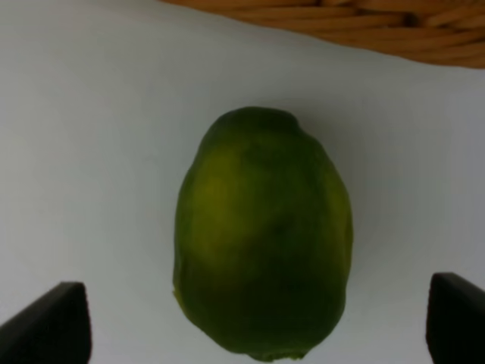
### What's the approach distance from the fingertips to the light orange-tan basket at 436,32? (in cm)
3.2 cm.

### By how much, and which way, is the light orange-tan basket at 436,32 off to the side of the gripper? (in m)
Right by 0.048 m.

